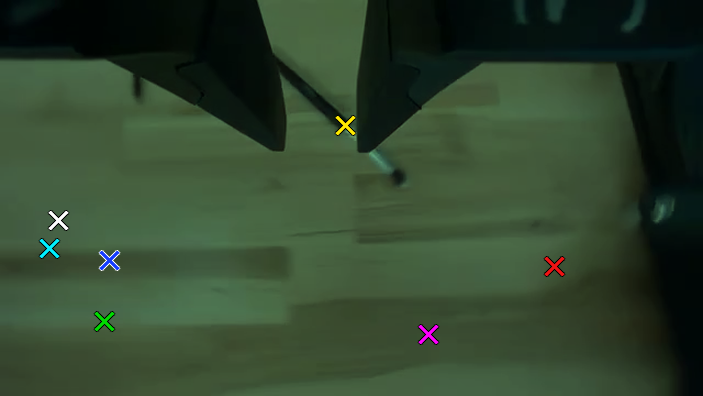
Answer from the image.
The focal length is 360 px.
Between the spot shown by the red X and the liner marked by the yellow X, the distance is 15.5 cm.
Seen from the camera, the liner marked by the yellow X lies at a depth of 24.1 cm.
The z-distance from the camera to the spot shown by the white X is 23.2 cm.
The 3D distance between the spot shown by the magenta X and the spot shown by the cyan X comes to 24.4 cm.
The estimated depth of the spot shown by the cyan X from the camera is 22.7 cm.
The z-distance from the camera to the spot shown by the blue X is 22.3 cm.
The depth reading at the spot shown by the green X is 21.2 cm.
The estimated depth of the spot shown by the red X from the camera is 20.8 cm.
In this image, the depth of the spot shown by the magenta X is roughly 20.1 cm.
